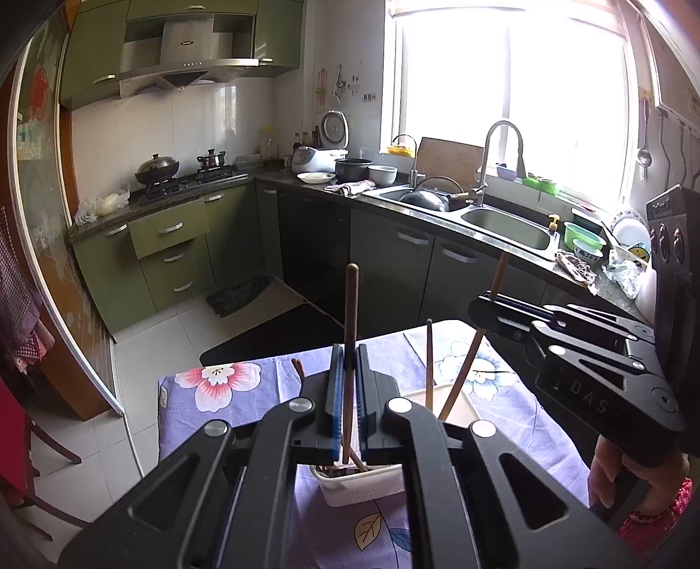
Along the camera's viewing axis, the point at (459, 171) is 116 cm out.
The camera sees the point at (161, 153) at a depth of 145 cm.
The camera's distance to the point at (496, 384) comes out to 40 cm.
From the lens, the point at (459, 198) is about 108 cm away.
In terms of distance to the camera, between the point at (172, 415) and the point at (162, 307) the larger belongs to the point at (162, 307).
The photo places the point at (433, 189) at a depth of 121 cm.
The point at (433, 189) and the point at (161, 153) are 188 cm apart.
